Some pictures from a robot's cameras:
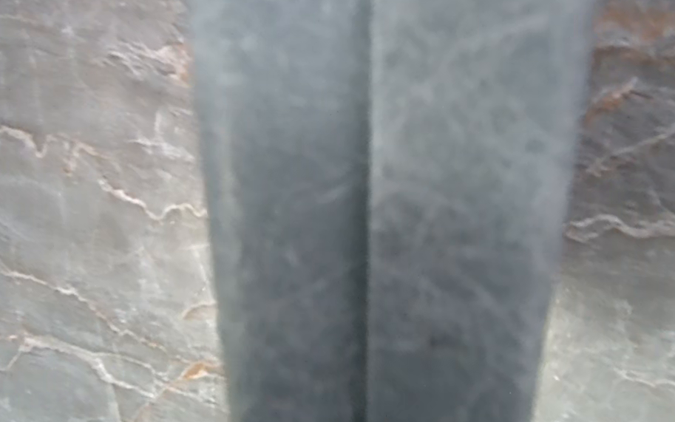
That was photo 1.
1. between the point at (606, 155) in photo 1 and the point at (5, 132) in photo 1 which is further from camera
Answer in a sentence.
Ranking the point at (606, 155) in photo 1 and the point at (5, 132) in photo 1 by depth, the farther comes out as the point at (5, 132) in photo 1.
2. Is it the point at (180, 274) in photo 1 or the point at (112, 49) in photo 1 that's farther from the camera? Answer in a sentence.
Comparing the point at (180, 274) in photo 1 with the point at (112, 49) in photo 1, the object at greater depth is the point at (180, 274) in photo 1.
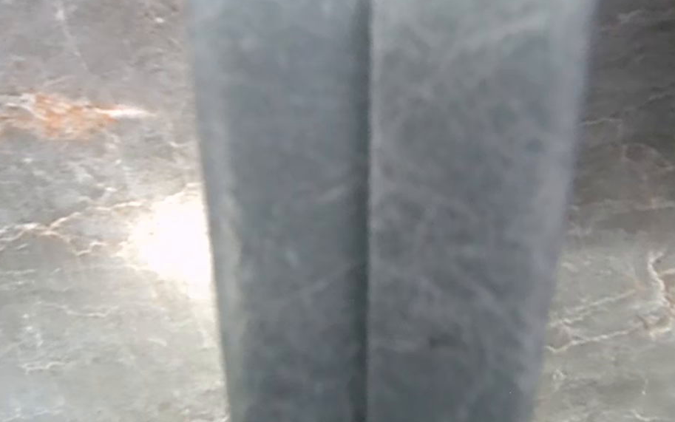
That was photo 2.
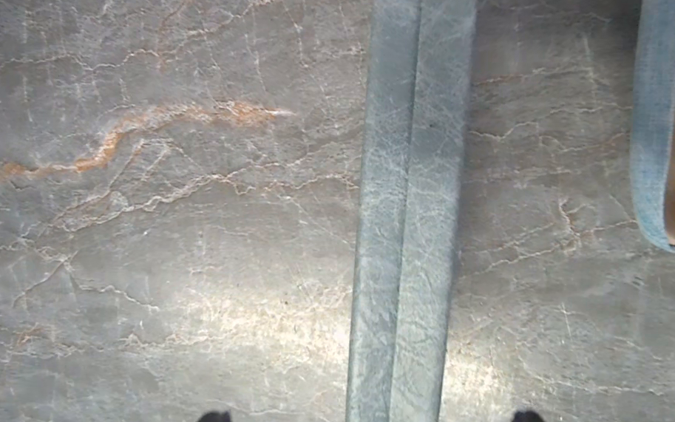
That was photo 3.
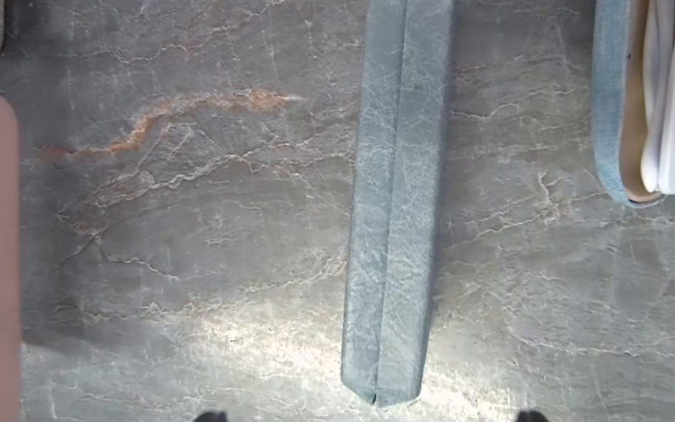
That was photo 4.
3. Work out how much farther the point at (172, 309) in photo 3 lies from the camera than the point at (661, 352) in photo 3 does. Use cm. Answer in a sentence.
From the camera, the point at (172, 309) in photo 3 is more distant than the point at (661, 352) in photo 3 by 5.0 cm.
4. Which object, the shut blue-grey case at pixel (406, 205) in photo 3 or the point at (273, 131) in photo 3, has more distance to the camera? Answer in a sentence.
Of the two, the shut blue-grey case at pixel (406, 205) in photo 3 and the point at (273, 131) in photo 3, the farther is the point at (273, 131) in photo 3.
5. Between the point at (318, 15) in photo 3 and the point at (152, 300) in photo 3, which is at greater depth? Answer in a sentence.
Looking at the point at (318, 15) in photo 3 and the point at (152, 300) in photo 3, the one further back is the point at (152, 300) in photo 3.
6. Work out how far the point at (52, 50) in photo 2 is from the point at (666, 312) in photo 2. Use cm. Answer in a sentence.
Between the point at (52, 50) in photo 2 and the point at (666, 312) in photo 2, the distance is 16.2 cm.
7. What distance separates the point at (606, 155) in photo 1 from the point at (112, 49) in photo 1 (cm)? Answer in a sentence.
A straight line from the point at (606, 155) in photo 1 to the point at (112, 49) in photo 1 would be 11.0 cm long.
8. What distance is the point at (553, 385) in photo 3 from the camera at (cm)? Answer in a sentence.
The distance between the lens and the point at (553, 385) in photo 3 is 22.9 cm.
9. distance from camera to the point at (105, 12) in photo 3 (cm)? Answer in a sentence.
From where the picture was taken, the point at (105, 12) in photo 3 is about 24.2 cm away.
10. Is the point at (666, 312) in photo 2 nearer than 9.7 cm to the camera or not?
Nope.
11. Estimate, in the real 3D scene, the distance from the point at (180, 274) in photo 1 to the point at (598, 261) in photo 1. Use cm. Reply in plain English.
Straight-line distance, the point at (180, 274) in photo 1 to the point at (598, 261) in photo 1: 10.2 cm.
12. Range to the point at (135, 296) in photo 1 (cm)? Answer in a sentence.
Measured from the camera, the point at (135, 296) in photo 1 is 14.1 cm away.
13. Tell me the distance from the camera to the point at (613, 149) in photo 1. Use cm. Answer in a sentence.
The camera is separated from the point at (613, 149) in photo 1 by 9.8 cm.
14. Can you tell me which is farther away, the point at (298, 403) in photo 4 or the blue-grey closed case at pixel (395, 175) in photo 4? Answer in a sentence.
For the point at (298, 403) in photo 4 versus the blue-grey closed case at pixel (395, 175) in photo 4, the deeper object is the point at (298, 403) in photo 4.
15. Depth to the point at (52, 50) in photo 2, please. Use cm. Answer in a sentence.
The point at (52, 50) in photo 2 lies at roughly 12.0 cm from the camera.
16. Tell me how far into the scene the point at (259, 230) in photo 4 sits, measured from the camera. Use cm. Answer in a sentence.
Along the camera's viewing axis, the point at (259, 230) in photo 4 is 27.6 cm out.
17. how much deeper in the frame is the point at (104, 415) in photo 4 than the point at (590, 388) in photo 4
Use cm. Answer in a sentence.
The point at (104, 415) in photo 4 is farther from the camera than the point at (590, 388) in photo 4 by 7.5 cm.
